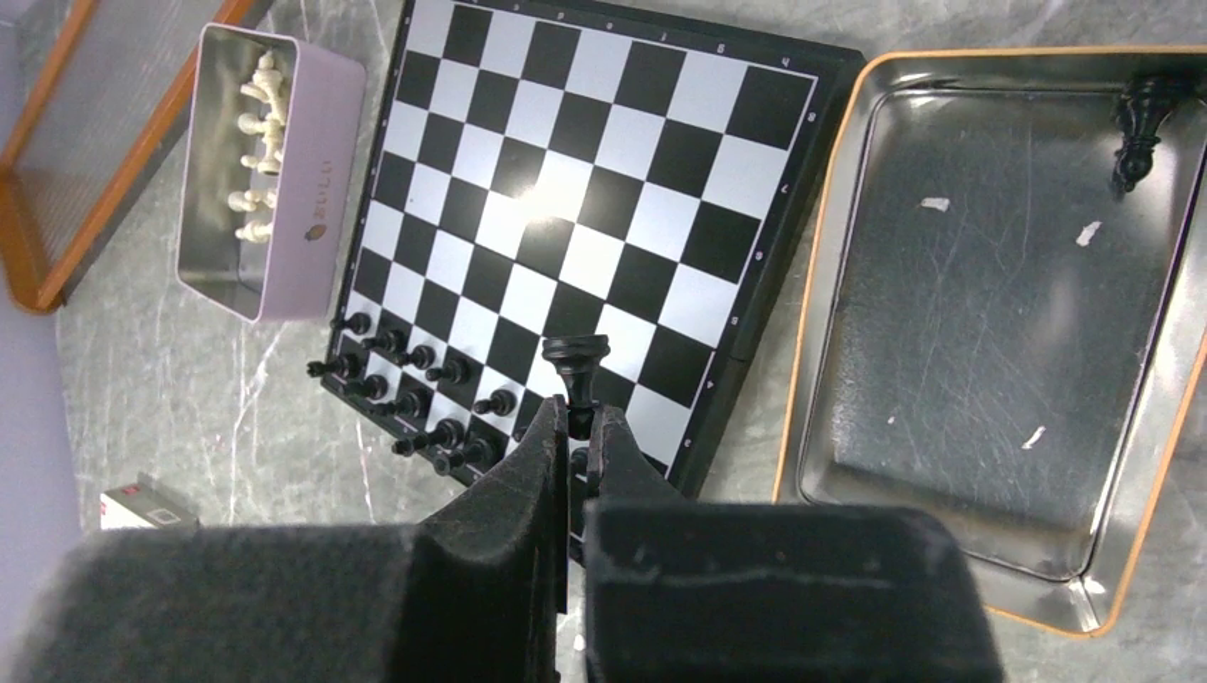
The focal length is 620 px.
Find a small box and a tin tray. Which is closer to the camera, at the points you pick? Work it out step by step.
Small box: pixel (135, 508), depth ≈ 57.1 cm
Tin tray: pixel (1004, 323), depth ≈ 24.8 cm
Depths: 24.8 < 57.1
Closer: tin tray
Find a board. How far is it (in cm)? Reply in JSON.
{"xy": [601, 148], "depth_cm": 31.8}
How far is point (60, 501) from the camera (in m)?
0.694
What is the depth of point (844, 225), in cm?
27.6
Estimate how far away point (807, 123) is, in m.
0.267
